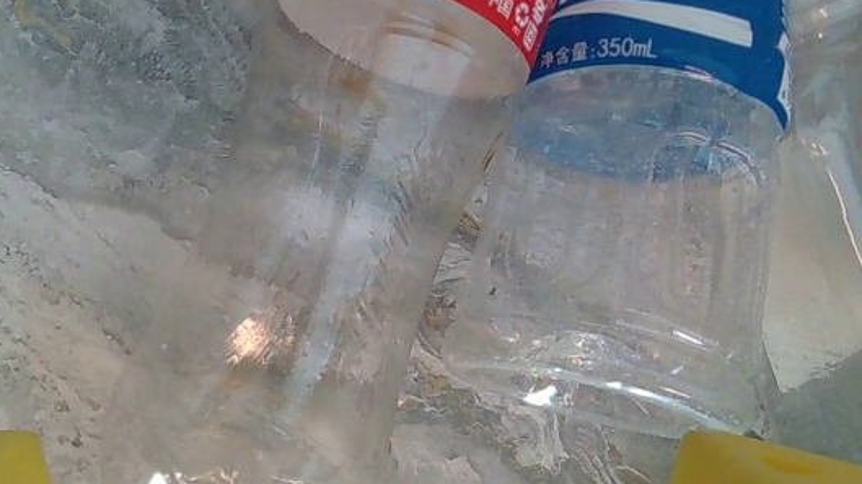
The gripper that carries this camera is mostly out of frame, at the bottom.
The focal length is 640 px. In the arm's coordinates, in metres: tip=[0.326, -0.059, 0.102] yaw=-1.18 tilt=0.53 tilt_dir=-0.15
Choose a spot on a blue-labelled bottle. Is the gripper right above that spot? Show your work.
Blue-labelled bottle: at (642, 211)
Spot straight below the gripper: (266, 356)
Gap right in the picture ≈ 0.069 m
Gap up in the picture ≈ 0.039 m
Picture right, in the arm's axes = (cos(yaw), sin(yaw)) = (cos(-1.18), sin(-1.18)) = (0.381, -0.925)
Picture up, in the arm's axes = (-sin(yaw), cos(yaw)) = (0.925, 0.381)
Move = gap right · picture right + gap up · picture up = 0.069 · (0.381, -0.925) + 0.039 · (0.925, 0.381) = (0.062, -0.049) m
Target = tip + move = (0.326, -0.059) + (0.062, -0.049) = (0.388, -0.108) m
Length of the move = √(0.062² + (-0.049)²) = 0.079 m
Lined up (within 0.02 m)? 0.079 ≥ 0.02, so no
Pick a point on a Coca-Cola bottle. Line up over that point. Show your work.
Coca-Cola bottle: at (356, 160)
Spot straight below the gripper: (266, 356)
Gap right in the picture ≈ 0.025 m
Gap up in the picture ≈ 0.055 m
Picture right, in the arm's axes = (cos(yaw), sin(yaw)) = (cos(-1.18), sin(-1.18)) = (0.381, -0.925)
Picture up, in the arm's axes = (-sin(yaw), cos(yaw)) = (0.925, 0.381)
Move = gap right · picture right + gap up · picture up = 0.025 · (0.381, -0.925) + 0.055 · (0.925, 0.381) = (0.060, -0.002) m
Target = tip + move = (0.326, -0.059) + (0.060, -0.002) = (0.386, -0.061) m
Length of the move = √(0.060² + (-0.002)²) = 0.060 m
Lined up before moving (within 0.02 m)? 0.060 ≥ 0.02, so no
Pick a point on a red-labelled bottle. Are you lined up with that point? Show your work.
Red-labelled bottle: at (325, 290)
Spot straight below the gripper: (266, 356)
Gap right in the picture ≈ 0.016 m
Gap up in the picture ≈ 0.018 m
Picture right, in the arm's axes = (cos(yaw), sin(yaw)) = (cos(-1.18), sin(-1.18)) = (0.381, -0.925)
Picture up, in the arm's axes = (-sin(yaw), cos(yaw)) = (0.925, 0.381)
Move = gap right · picture right + gap up · picture up = 0.016 · (0.381, -0.925) + 0.018 · (0.925, 0.381) = (0.023, -0.008) m
Target = tip + move = (0.326, -0.059) + (0.023, -0.008) = (0.349, -0.067) m
Length of the move = √(0.023² + (-0.008)²) = 0.024 m
Lined up (within 0.02 m)? 0.024 ≥ 0.02, so no
